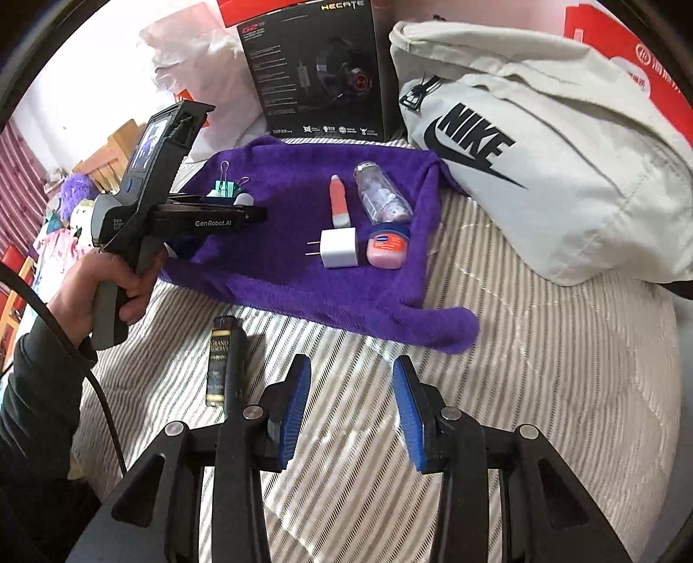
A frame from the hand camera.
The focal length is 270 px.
Prompt: I want to know how far point x=529, y=373 is from the camera. (Unit: m)
Response: 0.161 m

Prompt: Under 0.29 m from the camera, point x=341, y=282? Answer yes or no.
Response: yes

Prompt: Can you tell how far point x=371, y=86 is from the camera, in m?
Response: 0.268 m

Prompt: Guess how far point x=222, y=211 is from the lens. (Unit: m)
Response: 0.185 m

Prompt: Answer this for the image: point x=381, y=315 closer to the camera than point x=219, y=118? Answer yes or no.
Response: yes

Prompt: How far away from the viewer does point x=137, y=226 sit, in m?
Response: 0.135 m

Prompt: Find the real distance, not the image one, between point x=341, y=282 and point x=529, y=373. (Unit: m)
Response: 0.166 m

